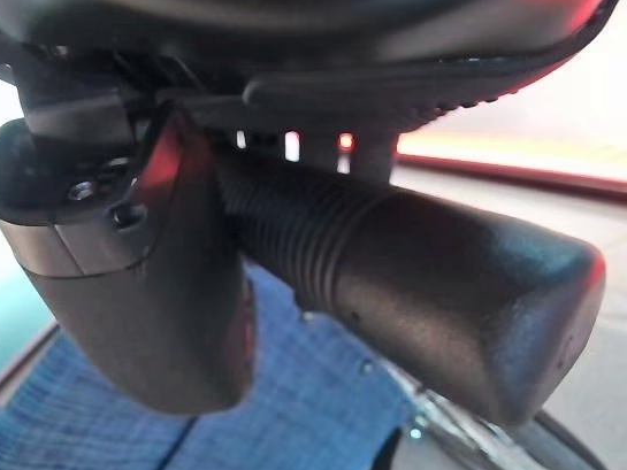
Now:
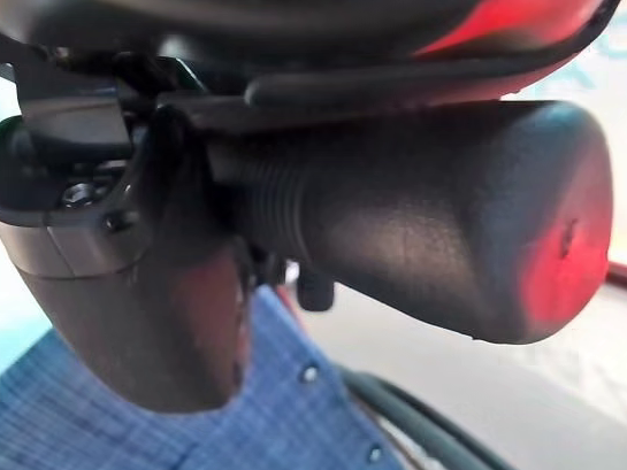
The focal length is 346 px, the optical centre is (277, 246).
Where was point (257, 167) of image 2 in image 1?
moved
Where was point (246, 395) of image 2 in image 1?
hidden
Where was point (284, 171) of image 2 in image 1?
moved
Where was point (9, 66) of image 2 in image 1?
on the gripper
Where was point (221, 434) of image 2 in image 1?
hidden
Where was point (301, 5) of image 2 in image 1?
on the gripper
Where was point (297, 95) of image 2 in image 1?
on the gripper
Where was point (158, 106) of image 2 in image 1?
on the gripper
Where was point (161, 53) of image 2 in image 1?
on the gripper
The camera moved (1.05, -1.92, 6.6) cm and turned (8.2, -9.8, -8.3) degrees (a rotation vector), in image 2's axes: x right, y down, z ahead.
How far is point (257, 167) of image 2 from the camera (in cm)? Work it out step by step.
Same point in image 1: it moved, so can't triangulate
Estimated depth ≈ 7.0 cm
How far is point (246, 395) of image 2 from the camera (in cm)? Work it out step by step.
Same point in image 1: hidden, so can't triangulate
Estimated depth ≈ 17.4 cm
